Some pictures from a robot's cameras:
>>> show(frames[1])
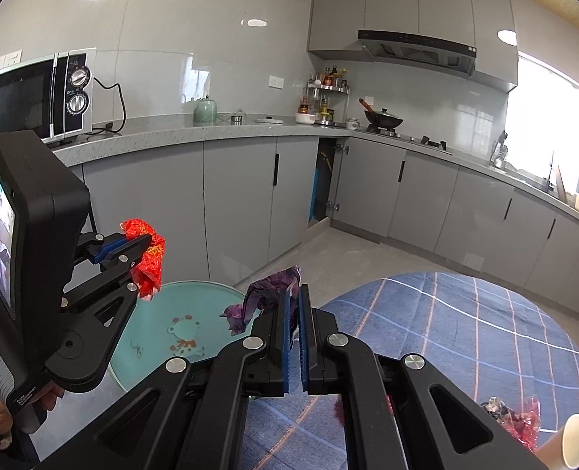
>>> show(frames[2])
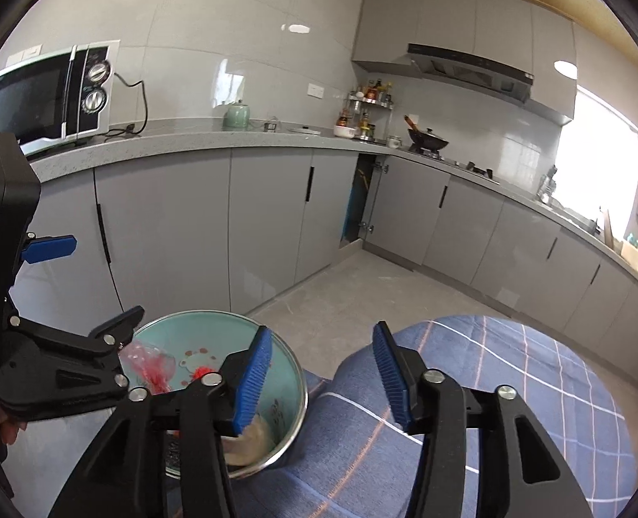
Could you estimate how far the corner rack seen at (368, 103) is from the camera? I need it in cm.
196.0
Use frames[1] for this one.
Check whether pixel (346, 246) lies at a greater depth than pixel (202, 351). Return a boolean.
true
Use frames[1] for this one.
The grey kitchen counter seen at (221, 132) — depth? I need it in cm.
73.3
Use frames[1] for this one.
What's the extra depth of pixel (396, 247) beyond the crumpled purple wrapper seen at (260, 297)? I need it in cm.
161.6
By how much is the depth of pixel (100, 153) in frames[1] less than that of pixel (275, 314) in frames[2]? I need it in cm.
74.8
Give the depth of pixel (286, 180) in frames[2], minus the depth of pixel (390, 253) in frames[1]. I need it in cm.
-78.4
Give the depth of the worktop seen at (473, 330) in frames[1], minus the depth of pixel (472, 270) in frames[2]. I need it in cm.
-123.7
